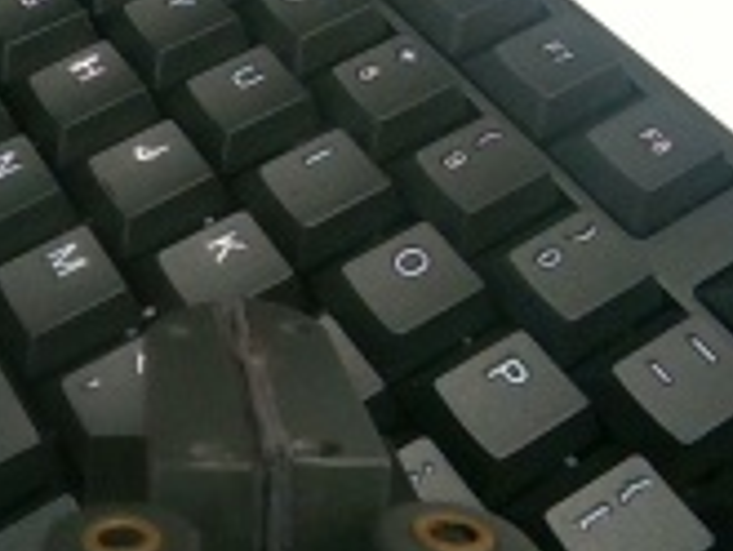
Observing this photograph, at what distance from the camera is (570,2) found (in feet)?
0.53

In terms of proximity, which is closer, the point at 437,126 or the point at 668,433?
the point at 668,433

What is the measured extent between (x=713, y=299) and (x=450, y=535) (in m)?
0.07

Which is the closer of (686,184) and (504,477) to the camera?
(504,477)

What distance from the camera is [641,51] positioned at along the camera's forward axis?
0.618ft

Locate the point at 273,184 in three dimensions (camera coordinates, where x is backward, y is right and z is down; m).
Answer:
(-0.132, -0.013, -0.012)

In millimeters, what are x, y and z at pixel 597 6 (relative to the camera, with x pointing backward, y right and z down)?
(-193, 40, -49)

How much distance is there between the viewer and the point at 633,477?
0.379ft

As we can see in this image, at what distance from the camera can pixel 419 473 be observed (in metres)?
0.11

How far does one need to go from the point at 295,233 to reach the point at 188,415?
5.4 cm

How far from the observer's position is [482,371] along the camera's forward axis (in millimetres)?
121

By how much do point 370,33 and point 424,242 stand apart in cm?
4.0

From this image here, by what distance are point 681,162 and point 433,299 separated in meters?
0.04

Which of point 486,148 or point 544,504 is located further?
point 486,148

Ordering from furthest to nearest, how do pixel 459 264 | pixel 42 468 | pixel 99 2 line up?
1. pixel 99 2
2. pixel 459 264
3. pixel 42 468

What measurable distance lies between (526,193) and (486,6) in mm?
34

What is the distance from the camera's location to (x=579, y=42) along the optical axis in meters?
0.15

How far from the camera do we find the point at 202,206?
0.427ft

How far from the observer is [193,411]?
3.15 inches

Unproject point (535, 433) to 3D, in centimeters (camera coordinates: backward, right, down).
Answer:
(-11.7, 1.8, 1.8)

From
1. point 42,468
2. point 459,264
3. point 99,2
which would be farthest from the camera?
point 99,2

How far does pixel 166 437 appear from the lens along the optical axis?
76mm
